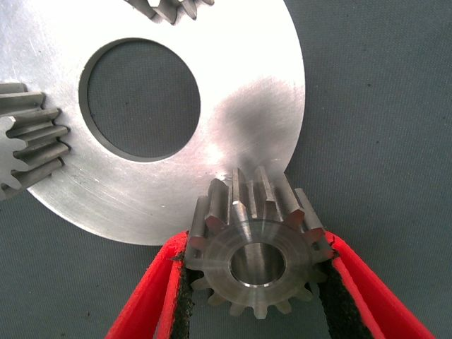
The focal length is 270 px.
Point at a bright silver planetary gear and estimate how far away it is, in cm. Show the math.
Pixel: (258, 244)
Opposite edges: (191, 227), (323, 260)
Size in pixels = √((323 - 191)² + (260 - 227)²) = 136 px
Physical size ≈ 3.9 cm
Distance from the camera = focal length × physical size / size in pixels = 270 × 3.9 / 136 = 7.7 cm
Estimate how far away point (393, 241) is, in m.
0.141
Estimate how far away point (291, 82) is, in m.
0.107
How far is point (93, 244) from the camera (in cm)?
13.8
